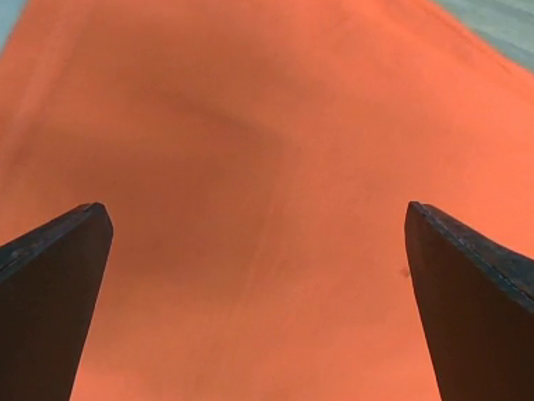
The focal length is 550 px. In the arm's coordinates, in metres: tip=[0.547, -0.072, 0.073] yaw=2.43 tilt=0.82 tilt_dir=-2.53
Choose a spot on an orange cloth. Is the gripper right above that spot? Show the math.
Orange cloth: pixel (213, 73)
Where the gripper would land: (229, 188)
Gap right in the image ≈ -0.005 m
Gap up in the image ≈ 0.041 m
Image right, in the arm's axes = (cos(yaw), sin(yaw)) = (cos(2.43), sin(2.43)) = (-0.757, 0.653)
Image up, in the arm's axes = (-sin(yaw), cos(yaw)) = (-0.653, -0.757)
Move = gap right × image right + gap up × image up = -0.005 × (-0.757, 0.653) + 0.041 × (-0.653, -0.757) = (-0.023, -0.034) m
Goal = tip + move = (0.547, -0.072) + (-0.023, -0.034) = (0.524, -0.106) m
Distance to move = √((-0.023)² + (-0.034)²) = 0.041 m
Lined up (within 0.02 m)? 0.041 ≥ 0.02, so no
